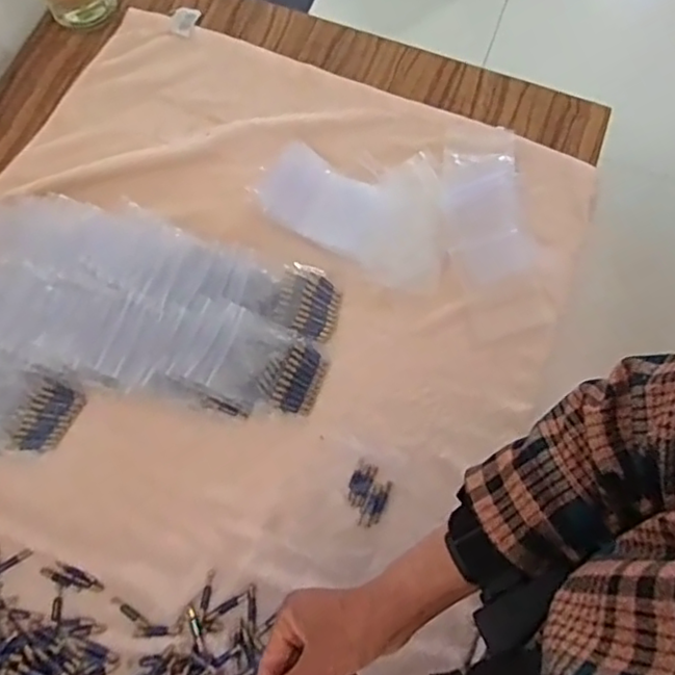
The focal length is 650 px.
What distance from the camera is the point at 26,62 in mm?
792

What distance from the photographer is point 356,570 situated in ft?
2.107

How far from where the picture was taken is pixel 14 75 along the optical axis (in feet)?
2.603

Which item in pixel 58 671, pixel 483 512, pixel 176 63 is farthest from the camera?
pixel 176 63

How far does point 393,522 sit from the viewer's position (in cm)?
64.7

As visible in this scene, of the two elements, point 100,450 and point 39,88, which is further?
point 39,88

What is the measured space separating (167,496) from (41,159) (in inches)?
15.69

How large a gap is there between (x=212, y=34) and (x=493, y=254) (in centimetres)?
43.4

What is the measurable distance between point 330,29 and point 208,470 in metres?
0.532

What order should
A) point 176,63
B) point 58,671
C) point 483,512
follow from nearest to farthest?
point 483,512 → point 58,671 → point 176,63

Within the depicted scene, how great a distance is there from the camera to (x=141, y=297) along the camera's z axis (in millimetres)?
653

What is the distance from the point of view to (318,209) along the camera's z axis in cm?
69.3

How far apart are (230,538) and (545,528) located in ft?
1.075

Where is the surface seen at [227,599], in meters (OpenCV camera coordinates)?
(-0.094, 0.228, 0.641)

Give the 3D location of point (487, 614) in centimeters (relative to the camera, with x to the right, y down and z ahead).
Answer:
(10.4, 18.4, 46.6)

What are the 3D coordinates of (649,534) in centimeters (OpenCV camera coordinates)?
(16.7, 10.3, 35.0)

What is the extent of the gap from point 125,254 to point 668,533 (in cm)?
53.5

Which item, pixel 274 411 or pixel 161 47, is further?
pixel 161 47

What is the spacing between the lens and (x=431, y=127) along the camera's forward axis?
2.376ft

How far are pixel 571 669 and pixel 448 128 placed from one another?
56.5 cm

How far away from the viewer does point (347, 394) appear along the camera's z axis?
26.52 inches

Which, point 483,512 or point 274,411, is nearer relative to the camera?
point 483,512

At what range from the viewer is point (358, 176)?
723 mm
